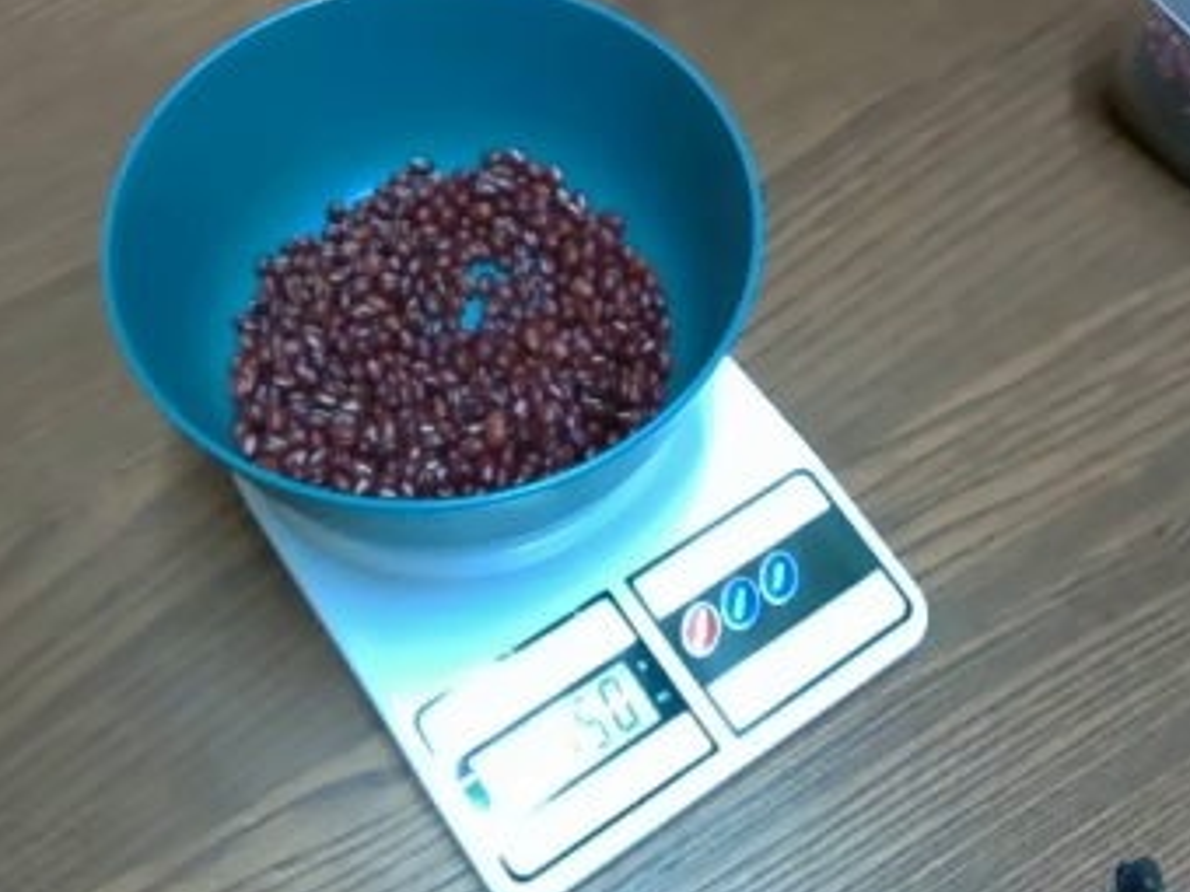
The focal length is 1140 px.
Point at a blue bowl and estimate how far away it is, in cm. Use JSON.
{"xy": [449, 68], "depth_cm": 34.1}
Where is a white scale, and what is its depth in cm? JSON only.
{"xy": [596, 659], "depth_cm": 32.7}
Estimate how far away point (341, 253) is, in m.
0.352
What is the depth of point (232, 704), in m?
0.343
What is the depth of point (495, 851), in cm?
30.8
